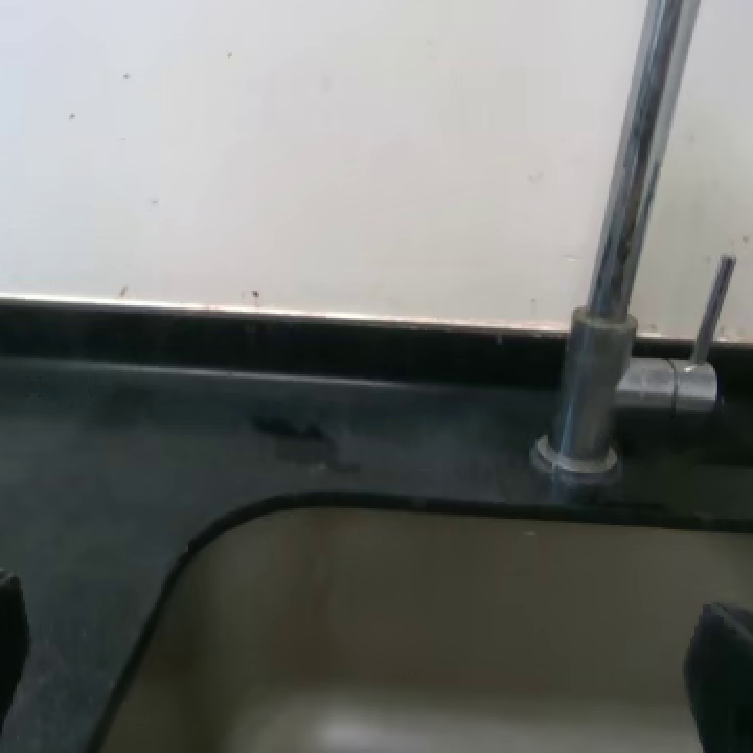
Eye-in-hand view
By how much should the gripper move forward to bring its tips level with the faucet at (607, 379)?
28.3 centimeters
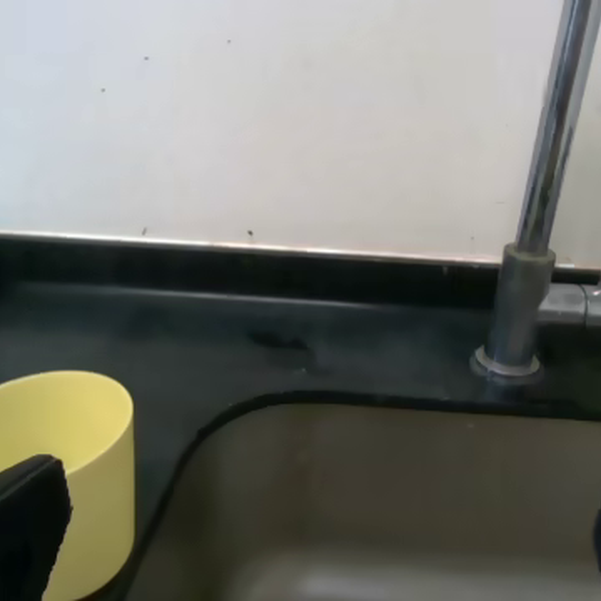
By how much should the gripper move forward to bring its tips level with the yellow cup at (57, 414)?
13.9 centimeters
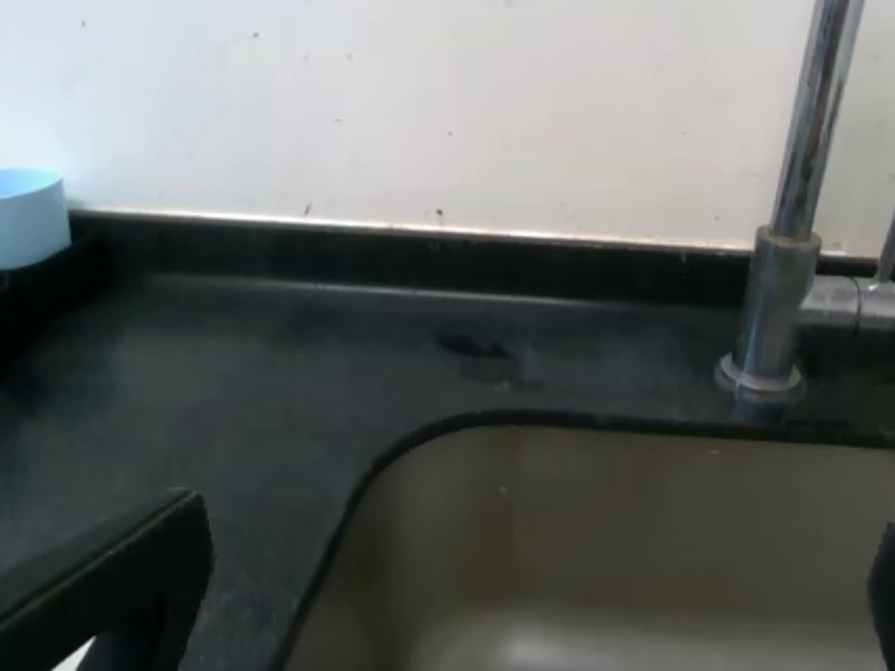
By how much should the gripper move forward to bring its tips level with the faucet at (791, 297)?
28.3 centimeters
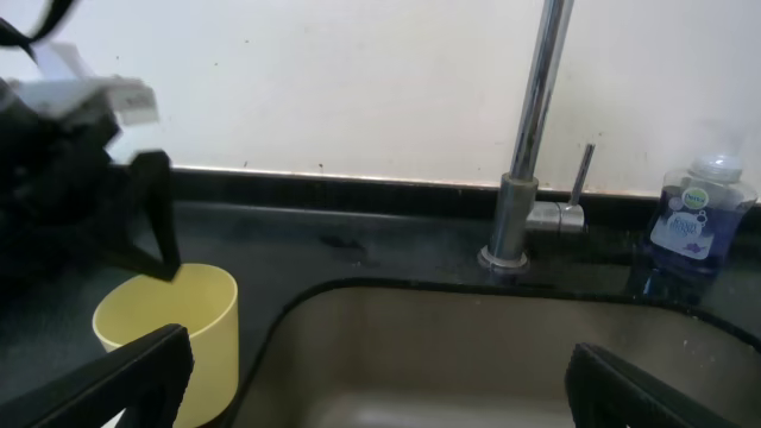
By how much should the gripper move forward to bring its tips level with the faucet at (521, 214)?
28.3 centimeters
